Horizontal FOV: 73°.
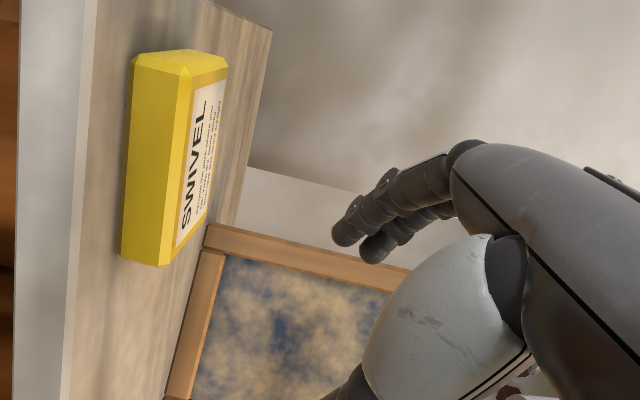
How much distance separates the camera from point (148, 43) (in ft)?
0.48

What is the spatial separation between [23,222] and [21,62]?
0.152 feet

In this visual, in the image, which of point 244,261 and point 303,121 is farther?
point 303,121

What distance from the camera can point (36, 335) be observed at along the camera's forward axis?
0.463 feet

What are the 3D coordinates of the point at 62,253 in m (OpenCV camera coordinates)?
(-0.078, 0.016, 0.131)

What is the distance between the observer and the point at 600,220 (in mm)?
64

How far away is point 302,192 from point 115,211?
2.02 meters

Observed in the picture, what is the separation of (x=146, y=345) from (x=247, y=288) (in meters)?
0.09

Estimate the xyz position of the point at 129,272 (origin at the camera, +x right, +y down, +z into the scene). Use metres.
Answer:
(-0.079, 0.030, 0.179)

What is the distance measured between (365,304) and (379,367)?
0.23 m

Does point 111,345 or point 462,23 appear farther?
point 462,23

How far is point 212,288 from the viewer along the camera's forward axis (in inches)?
11.72

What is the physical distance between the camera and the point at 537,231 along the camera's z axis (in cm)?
7.0

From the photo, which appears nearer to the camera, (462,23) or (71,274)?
(71,274)

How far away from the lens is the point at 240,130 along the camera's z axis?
0.34 m

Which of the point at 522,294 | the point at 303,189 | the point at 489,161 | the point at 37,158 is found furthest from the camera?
the point at 303,189

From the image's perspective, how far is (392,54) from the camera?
425 millimetres

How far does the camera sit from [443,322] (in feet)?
0.24

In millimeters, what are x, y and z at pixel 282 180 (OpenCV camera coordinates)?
(-187, -97, 2157)

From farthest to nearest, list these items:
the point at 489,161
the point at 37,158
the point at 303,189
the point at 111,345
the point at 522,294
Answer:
the point at 303,189
the point at 111,345
the point at 37,158
the point at 489,161
the point at 522,294

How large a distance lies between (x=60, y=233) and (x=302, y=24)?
34.8 centimetres

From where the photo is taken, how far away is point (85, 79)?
11.6 centimetres
